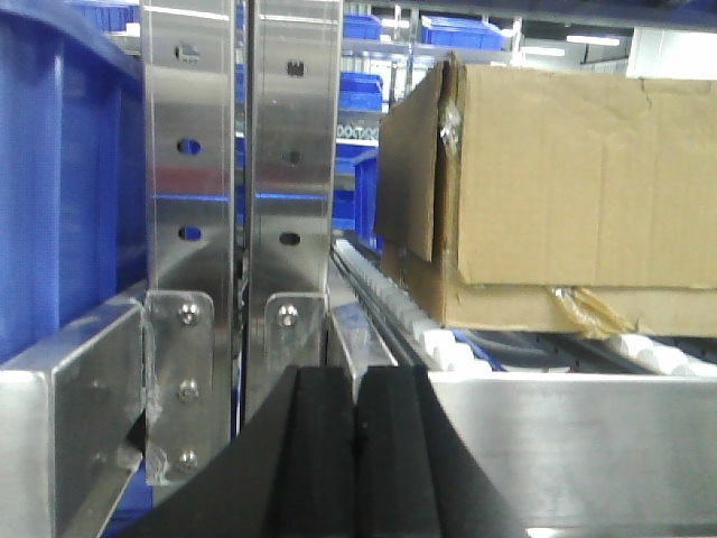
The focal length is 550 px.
From where the picture was taken, the spot at pixel [419, 520] is about 3 inches away.
Looking through the camera, the spot at pixel [99, 224] is about 13 inches away.
Between the spot at pixel [327, 91] and the spot at pixel [474, 206], the more distant from the lens is the spot at pixel [474, 206].
The picture puts the spot at pixel [147, 154] at a depth of 12 inches.
Of the two, the spot at pixel [142, 76] and the spot at pixel [576, 305], the farther is the spot at pixel [576, 305].
A string stretched from the spot at pixel [147, 154] to the spot at pixel [576, 305] would measure 13 inches.
The segment joining the spot at pixel [99, 224] and the spot at pixel [142, 76] has a length of 4 inches.
A string stretched from the spot at pixel [474, 206] to the spot at pixel [419, 520] would measure 14 inches.
